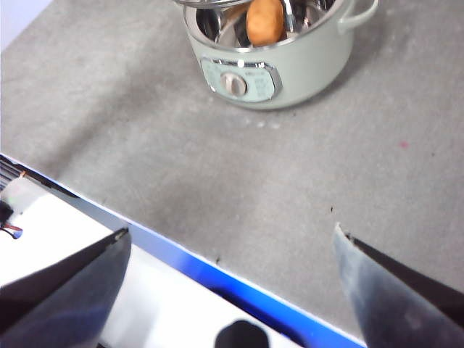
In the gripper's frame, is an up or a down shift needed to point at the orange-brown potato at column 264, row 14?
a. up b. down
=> a.
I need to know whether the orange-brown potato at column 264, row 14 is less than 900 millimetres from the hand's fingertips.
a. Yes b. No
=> a.
